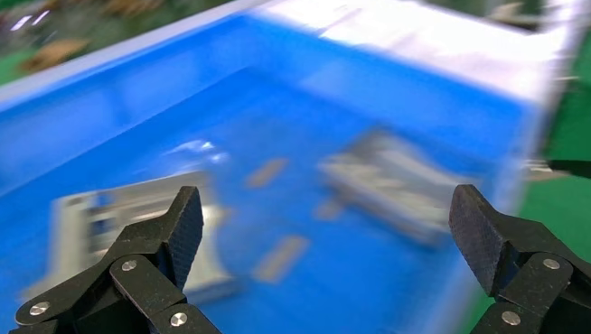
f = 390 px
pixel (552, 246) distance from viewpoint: 0.113 m
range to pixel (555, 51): 0.577 m
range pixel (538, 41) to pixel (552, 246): 0.623 m
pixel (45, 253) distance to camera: 0.329 m
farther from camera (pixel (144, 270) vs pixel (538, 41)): pixel (538, 41)
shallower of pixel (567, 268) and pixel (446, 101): pixel (567, 268)
